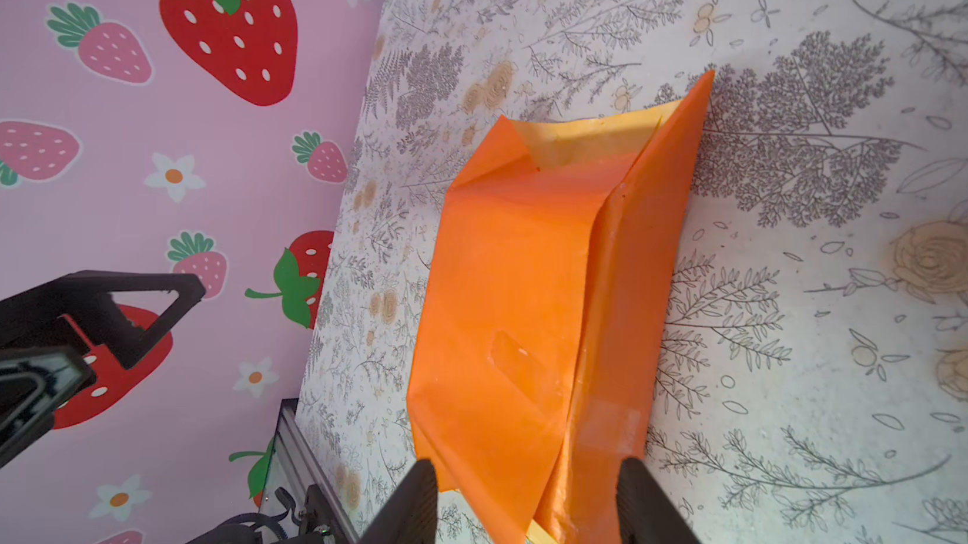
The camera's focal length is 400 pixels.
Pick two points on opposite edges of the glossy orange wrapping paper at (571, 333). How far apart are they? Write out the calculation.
Real span ≈ 14.3 cm
Endpoints: (423, 306), (659, 350)
Span in pixels = √((659 - 423)² + (350 - 306)²) = 240 px
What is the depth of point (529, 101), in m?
0.344
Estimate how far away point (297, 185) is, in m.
0.663
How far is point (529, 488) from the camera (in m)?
0.168
